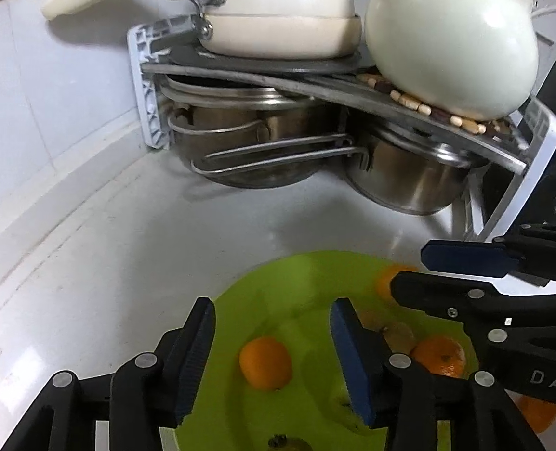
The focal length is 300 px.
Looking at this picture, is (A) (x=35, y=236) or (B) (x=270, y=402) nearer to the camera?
(B) (x=270, y=402)

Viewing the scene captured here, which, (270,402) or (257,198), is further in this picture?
(257,198)

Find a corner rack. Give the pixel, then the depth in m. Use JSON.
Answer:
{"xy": [151, 85], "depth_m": 0.283}

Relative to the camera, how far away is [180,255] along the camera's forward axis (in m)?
0.249

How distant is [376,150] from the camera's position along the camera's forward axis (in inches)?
10.70

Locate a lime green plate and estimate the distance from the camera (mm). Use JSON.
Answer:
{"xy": [276, 282], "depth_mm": 215}

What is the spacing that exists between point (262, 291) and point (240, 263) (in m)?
0.046

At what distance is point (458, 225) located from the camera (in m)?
0.295

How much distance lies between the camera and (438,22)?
0.449 ft

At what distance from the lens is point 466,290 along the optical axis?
4.06 inches

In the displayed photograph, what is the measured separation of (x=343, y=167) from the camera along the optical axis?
35.4 cm

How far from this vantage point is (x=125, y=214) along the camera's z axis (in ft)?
0.913

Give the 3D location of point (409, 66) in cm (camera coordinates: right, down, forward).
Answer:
(9.3, -11.2, 17.2)

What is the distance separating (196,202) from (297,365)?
0.189 meters

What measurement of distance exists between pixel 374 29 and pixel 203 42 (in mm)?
163

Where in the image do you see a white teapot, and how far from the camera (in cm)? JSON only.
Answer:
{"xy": [449, 46], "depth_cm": 14.3}

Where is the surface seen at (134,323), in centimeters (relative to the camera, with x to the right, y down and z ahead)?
(-11.0, 7.5, 19.9)

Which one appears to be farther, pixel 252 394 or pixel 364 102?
pixel 364 102

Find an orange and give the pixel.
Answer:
(387, 278)

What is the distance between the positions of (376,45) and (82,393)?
0.259 metres

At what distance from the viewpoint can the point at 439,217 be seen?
0.302 metres
